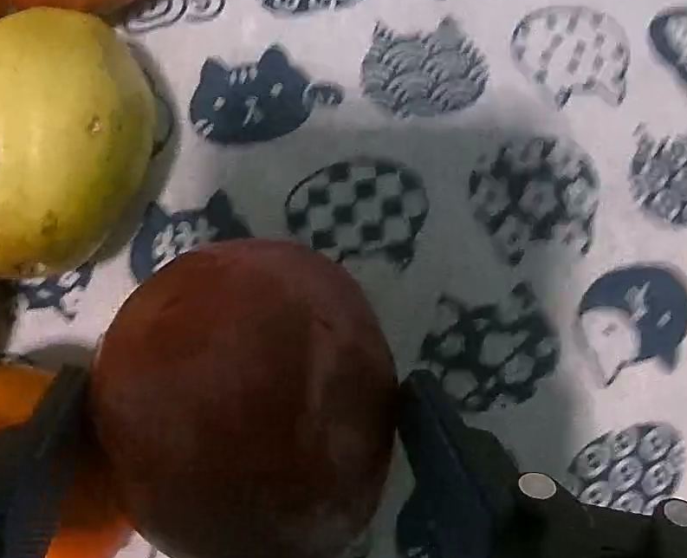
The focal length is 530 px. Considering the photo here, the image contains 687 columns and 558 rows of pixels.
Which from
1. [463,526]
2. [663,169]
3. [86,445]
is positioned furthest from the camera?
[663,169]

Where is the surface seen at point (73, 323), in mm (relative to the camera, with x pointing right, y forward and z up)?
(-85, 154, -15)

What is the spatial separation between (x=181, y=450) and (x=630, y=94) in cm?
16.5

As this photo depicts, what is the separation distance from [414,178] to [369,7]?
61mm

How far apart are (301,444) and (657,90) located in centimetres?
15.7

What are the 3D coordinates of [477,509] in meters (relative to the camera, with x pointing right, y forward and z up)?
(0.022, 0.075, -0.035)

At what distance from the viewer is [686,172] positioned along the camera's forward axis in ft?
0.48

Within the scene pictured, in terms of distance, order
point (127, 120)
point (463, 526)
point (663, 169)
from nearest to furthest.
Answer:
point (463, 526)
point (127, 120)
point (663, 169)

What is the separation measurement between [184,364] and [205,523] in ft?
0.10

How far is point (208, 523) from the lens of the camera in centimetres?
8.5

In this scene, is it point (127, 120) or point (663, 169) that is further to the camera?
point (663, 169)

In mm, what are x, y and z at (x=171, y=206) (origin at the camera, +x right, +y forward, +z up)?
(-53, 158, 22)

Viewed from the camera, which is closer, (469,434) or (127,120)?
(469,434)

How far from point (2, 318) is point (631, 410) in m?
0.20

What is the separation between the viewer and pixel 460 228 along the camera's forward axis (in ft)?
0.50

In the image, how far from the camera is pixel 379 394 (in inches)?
4.05

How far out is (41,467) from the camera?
0.08 m

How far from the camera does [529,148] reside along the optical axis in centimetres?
15.3

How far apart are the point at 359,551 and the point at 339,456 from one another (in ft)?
0.21

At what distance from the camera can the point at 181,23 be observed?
0.537 ft

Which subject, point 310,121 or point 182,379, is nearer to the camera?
point 182,379

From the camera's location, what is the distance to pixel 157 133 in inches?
6.35

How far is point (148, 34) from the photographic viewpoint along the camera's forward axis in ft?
0.54
